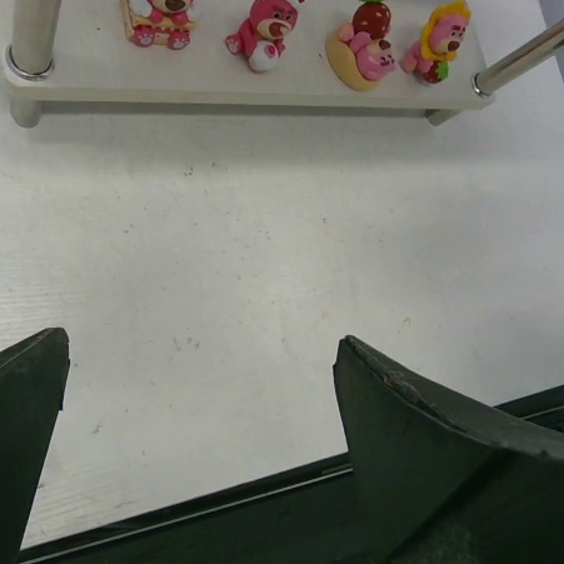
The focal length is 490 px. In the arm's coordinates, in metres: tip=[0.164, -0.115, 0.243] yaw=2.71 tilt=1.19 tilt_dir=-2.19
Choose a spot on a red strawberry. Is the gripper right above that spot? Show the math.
Red strawberry: at (373, 15)
Going straight down, the gripper lands at: (78, 384)
Gap right in the picture ≈ 0.193 m
Gap up in the picture ≈ 0.298 m
Picture right, in the arm's axes = (cos(yaw), sin(yaw)) = (cos(2.71), sin(2.71)) = (-0.908, 0.418)
Picture up, in the arm's axes = (-sin(yaw), cos(yaw)) = (-0.418, -0.908)
Move = gap right × picture right + gap up × picture up = 0.193 × (-0.908, 0.418) + 0.298 × (-0.418, -0.908) = (-0.300, -0.190) m
Goal = tip + move = (0.164, -0.115) + (-0.300, -0.190) = (-0.136, -0.305) m
Distance to move = √((-0.300)² + (-0.190)²) = 0.355 m
Lined up (within 0.02 m)? 0.355 ≥ 0.02, so no
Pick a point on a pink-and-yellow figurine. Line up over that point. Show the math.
Pink-and-yellow figurine: at (428, 59)
Going straight down, the gripper lands at: (78, 384)
Gap right in the picture ≈ 0.280 m
Gap up in the picture ≈ 0.304 m
Picture right, in the arm's axes = (cos(yaw), sin(yaw)) = (cos(2.71), sin(2.71)) = (-0.908, 0.418)
Picture up, in the arm's axes = (-sin(yaw), cos(yaw)) = (-0.418, -0.908)
Move = gap right × picture right + gap up × picture up = 0.280 × (-0.908, 0.418) + 0.304 × (-0.418, -0.908) = (-0.381, -0.159) m
Goal = tip + move = (0.164, -0.115) + (-0.381, -0.159) = (-0.217, -0.274) m
Distance to move = √((-0.381)² + (-0.159)²) = 0.413 m
Already lined up (within 0.02 m)? 0.413 ≥ 0.02, so no
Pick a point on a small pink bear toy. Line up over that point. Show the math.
Small pink bear toy: at (259, 36)
Going straight down, the gripper lands at: (78, 384)
Gap right in the picture ≈ 0.098 m
Gap up in the picture ≈ 0.260 m
Picture right, in the arm's axes = (cos(yaw), sin(yaw)) = (cos(2.71), sin(2.71)) = (-0.908, 0.418)
Picture up, in the arm's axes = (-sin(yaw), cos(yaw)) = (-0.418, -0.908)
Move = gap right × picture right + gap up × picture up = 0.098 × (-0.908, 0.418) + 0.260 × (-0.418, -0.908) = (-0.198, -0.195) m
Goal = tip + move = (0.164, -0.115) + (-0.198, -0.195) = (-0.034, -0.310) m
Distance to move = √((-0.198)² + (-0.195)²) = 0.278 m
Already lined up (within 0.02 m)? 0.278 ≥ 0.02, so no
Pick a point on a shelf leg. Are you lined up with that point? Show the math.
Shelf leg: at (36, 9)
Going straight down, the gripper lands at: (78, 384)
Gap right in the picture ≈ -0.059 m
Gap up in the picture ≈ 0.194 m
Picture right, in the arm's axes = (cos(yaw), sin(yaw)) = (cos(2.71), sin(2.71)) = (-0.908, 0.418)
Picture up, in the arm's axes = (-sin(yaw), cos(yaw)) = (-0.418, -0.908)
Move = gap right × picture right + gap up × picture up = -0.059 × (-0.908, 0.418) + 0.194 × (-0.418, -0.908) = (-0.028, -0.201) m
Goal = tip + move = (0.164, -0.115) + (-0.028, -0.201) = (0.136, -0.316) m
Distance to move = √((-0.028)² + (-0.201)²) = 0.203 m
Lined up (within 0.02 m)? 0.203 ≥ 0.02, so no
